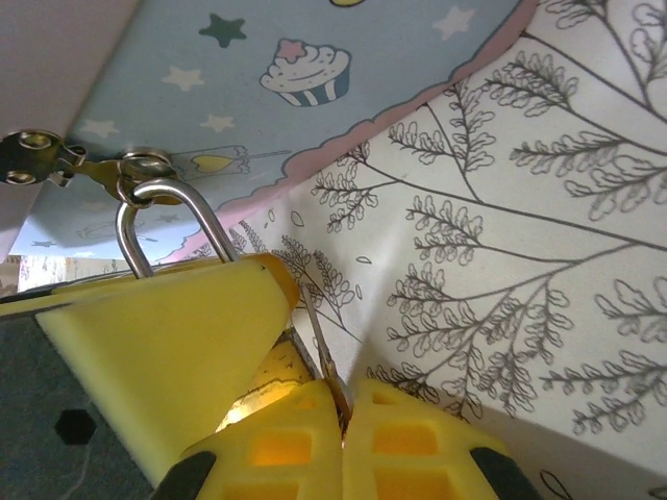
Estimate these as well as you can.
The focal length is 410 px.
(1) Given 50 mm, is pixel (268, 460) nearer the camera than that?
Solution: No.
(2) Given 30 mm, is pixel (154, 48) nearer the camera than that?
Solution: No.
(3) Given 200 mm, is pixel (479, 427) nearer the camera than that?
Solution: Yes.
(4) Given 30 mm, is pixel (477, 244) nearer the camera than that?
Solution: No.
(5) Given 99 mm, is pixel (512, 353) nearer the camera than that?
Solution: Yes.
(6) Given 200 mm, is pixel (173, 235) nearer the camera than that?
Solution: Yes.
